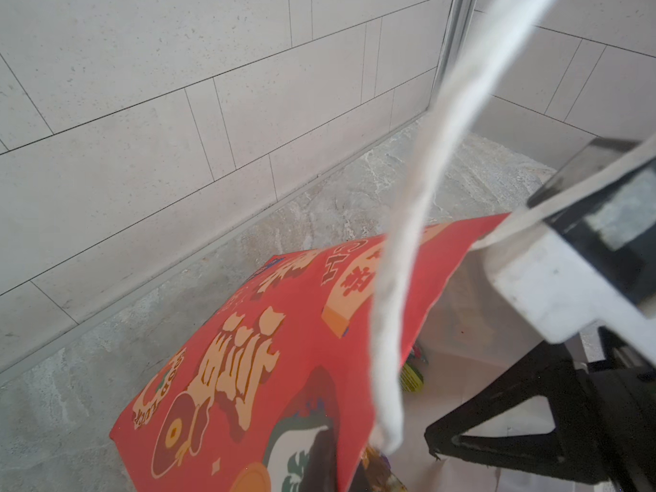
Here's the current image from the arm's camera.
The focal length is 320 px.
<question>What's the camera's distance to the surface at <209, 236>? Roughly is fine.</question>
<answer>about 50 cm</answer>
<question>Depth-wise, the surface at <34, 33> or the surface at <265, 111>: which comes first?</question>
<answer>the surface at <34, 33></answer>
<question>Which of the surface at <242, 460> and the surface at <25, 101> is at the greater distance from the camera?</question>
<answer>the surface at <25, 101></answer>
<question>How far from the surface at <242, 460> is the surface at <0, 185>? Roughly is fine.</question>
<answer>about 37 cm</answer>
